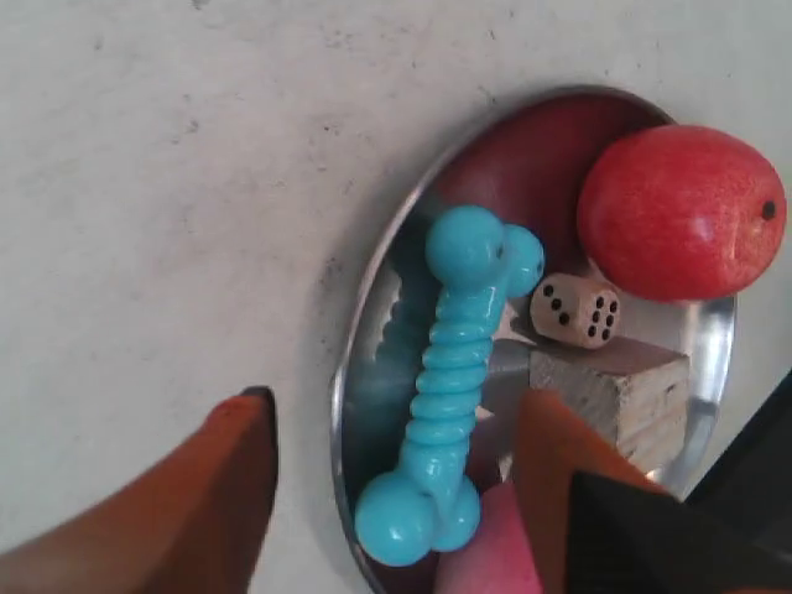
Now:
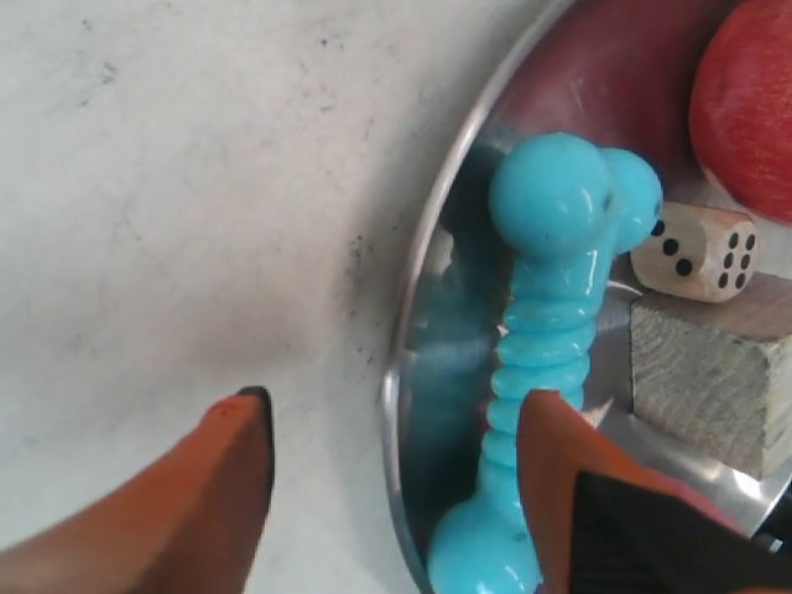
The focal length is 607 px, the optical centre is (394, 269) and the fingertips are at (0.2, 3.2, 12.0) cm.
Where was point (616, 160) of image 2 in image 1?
[513, 229]
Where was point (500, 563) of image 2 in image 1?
[409, 513]
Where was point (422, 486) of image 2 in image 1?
[357, 459]
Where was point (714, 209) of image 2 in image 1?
[588, 279]
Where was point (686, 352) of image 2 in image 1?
[565, 385]
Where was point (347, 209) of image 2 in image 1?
[327, 238]
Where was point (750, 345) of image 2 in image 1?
[607, 378]
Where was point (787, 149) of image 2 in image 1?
[633, 239]
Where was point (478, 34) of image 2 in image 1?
[428, 137]
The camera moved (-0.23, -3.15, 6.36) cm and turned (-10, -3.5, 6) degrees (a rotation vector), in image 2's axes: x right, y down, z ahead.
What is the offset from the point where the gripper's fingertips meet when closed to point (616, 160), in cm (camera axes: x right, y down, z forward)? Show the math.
Match in image 1: (513, 229)
Lens distortion: small
With the camera's turn undone = (513, 229) rotated by (10, 3.5, -6) degrees = (545, 104)
Shift in x = 545 - 616 = -71 px
Pixels from centre = 545 - 394 = 151 px
Depth = (focal length * move right - pixels from centre * move ahead) / shift = (607 * (-0.23) - 151 * 6.36) / (-71) = (-139.61 - 960.36) / (-71) = -1099.97 / (-71) = 15.5 cm
Right of the camera = (x - centre x) * depth / focal length = (616 - 394) * 15.5 / 607 = 5.7 cm
Down from the camera = (y - centre y) * depth / focal length = (160 - 269) * 15.5 / 607 = -2.8 cm
From the fingertips = (right, down, depth) - fingertips = (5.7, -2.8, 15.5) - (0.2, 3.2, 12.0) = (5.5, -6.0, 3.5) cm
Would closing now pinch that exact spot? no
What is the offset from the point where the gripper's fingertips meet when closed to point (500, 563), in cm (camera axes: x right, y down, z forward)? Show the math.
Match in image 1: (409, 513)
Lens distortion: small
With the camera's turn undone = (409, 513) rotated by (10, 3.5, -6) degrees = (463, 393)
Shift in y = 393 - 563 = -170 px
Pixels from centre = 393 - 269 = 124 px
Depth = (focal length * move down - pixels from centre * move ahead) / shift = (607 * (-3.15) - 124 * 6.36) / (-170) = (-1912.05 - 788.64) / (-170) = -2700.69 / (-170) = 15.9 cm
Right of the camera = (x - centre x) * depth / focal length = (500 - 394) * 15.9 / 607 = 2.8 cm
Down from the camera = (y - centre y) * depth / focal length = (563 - 269) * 15.9 / 607 = 7.7 cm
From the fingertips = (right, down, depth) - fingertips = (2.8, 7.7, 15.9) - (0.2, 3.2, 12.0) = (2.6, 4.5, 3.9) cm
Would closing now pinch that exact spot? no
